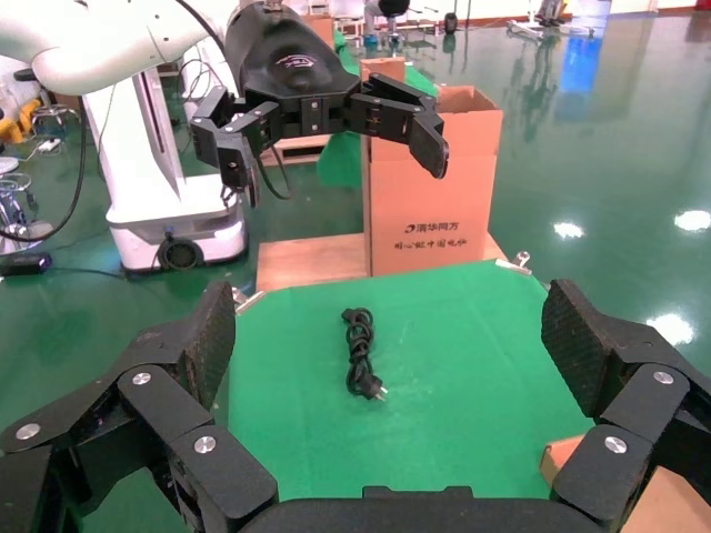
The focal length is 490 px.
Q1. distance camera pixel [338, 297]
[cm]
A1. 78.5 cm.

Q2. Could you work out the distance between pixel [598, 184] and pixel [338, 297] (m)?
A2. 0.885 m.

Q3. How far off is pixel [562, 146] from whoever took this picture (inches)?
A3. 60.4 in.

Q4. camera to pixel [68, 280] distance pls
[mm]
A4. 1010 mm.

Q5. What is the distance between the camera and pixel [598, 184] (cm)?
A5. 128.7 cm.

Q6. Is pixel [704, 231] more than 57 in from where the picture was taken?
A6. Nope.

